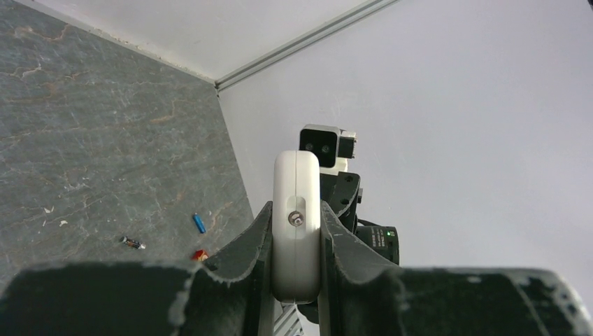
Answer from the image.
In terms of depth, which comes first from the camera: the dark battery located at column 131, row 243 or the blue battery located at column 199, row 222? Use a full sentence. In the comparison between the dark battery located at column 131, row 243 and the blue battery located at column 199, row 222, the closer to the camera is the dark battery.
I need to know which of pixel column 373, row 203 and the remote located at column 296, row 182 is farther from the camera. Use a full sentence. Given pixel column 373, row 203 and the remote located at column 296, row 182, the farther one from the lens is pixel column 373, row 203.
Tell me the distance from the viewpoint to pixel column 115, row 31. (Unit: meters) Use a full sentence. From where the picture was taken, pixel column 115, row 31 is about 0.616m away.
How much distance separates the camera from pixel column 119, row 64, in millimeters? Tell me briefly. The depth of pixel column 119, row 64 is 602mm.
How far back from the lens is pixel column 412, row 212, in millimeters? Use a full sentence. The camera sees pixel column 412, row 212 at a depth of 788mm.
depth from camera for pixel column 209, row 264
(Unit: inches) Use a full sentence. From where the picture was taken, pixel column 209, row 264 is about 3.0in away.
